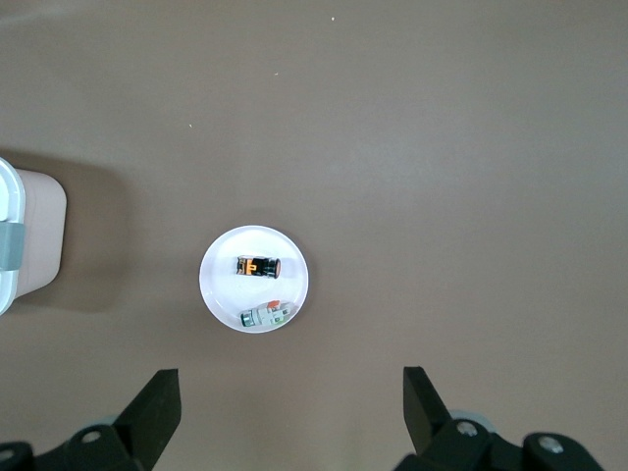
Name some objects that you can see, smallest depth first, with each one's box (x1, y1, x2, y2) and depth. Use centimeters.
white plastic container: [0, 158, 67, 315]; 54.3 cm
black orange battery: [236, 256, 281, 279]; 62.1 cm
white plate: [199, 226, 308, 334]; 65.7 cm

